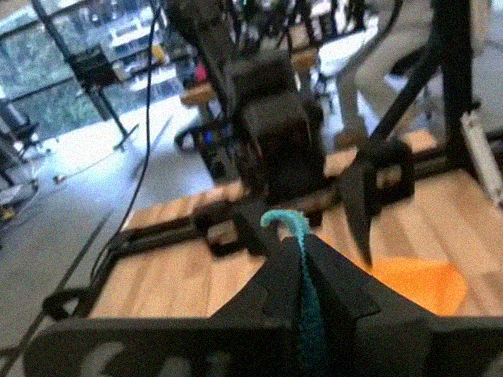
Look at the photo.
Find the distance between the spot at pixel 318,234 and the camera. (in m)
0.600 m.
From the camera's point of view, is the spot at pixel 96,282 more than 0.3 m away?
Yes.
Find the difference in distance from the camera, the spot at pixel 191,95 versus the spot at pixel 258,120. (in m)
1.692 m.
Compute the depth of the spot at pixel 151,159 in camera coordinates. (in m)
3.729 m.
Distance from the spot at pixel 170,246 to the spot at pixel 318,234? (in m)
0.326 m.
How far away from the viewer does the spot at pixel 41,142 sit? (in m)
5.194 m.
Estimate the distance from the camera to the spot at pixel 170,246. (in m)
0.733 m.
